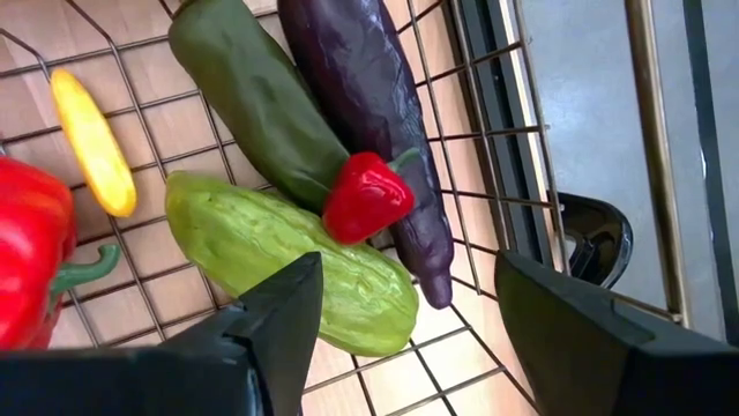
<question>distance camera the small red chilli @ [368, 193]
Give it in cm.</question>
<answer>14.1 cm</answer>
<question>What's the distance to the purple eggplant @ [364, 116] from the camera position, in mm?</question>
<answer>156 mm</answer>
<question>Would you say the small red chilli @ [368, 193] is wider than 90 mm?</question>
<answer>no</answer>
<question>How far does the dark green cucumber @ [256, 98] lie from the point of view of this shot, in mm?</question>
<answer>149 mm</answer>
